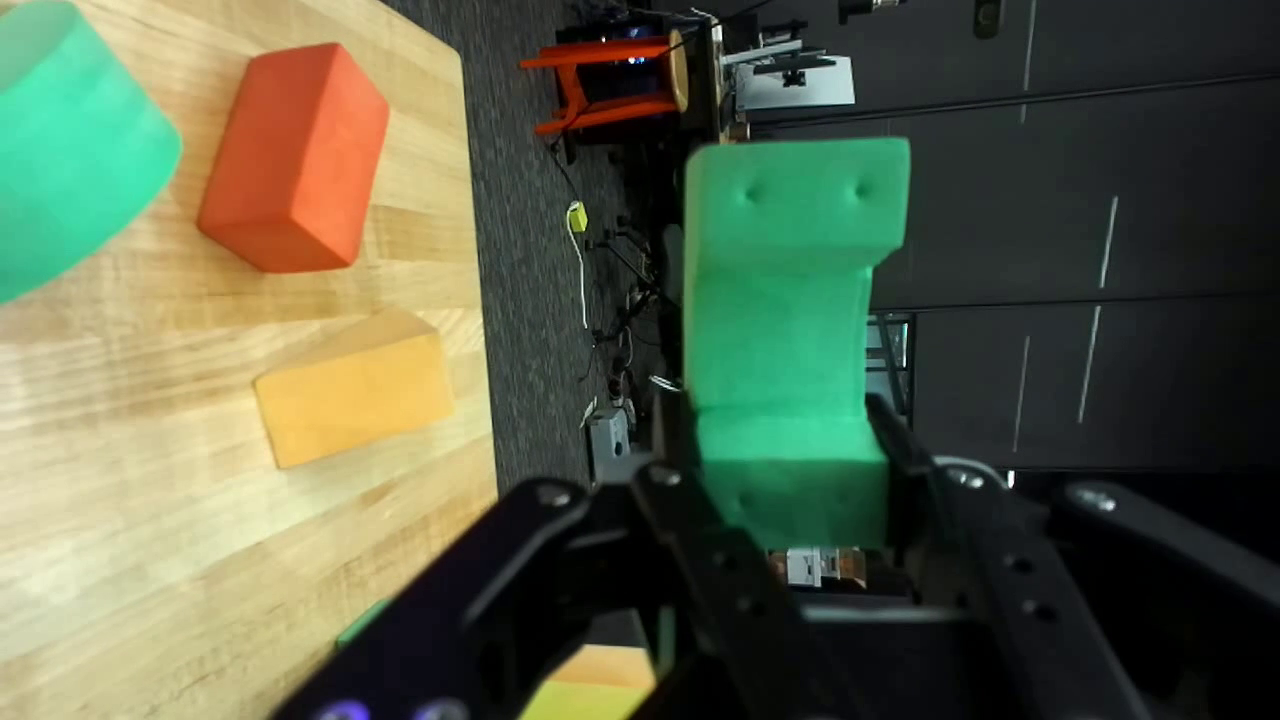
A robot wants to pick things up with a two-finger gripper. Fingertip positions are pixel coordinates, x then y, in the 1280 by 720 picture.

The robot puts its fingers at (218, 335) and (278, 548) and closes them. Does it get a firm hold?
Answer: No

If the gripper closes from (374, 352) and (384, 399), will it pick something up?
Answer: No

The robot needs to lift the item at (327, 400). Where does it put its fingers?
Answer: [[362, 309], [395, 439]]

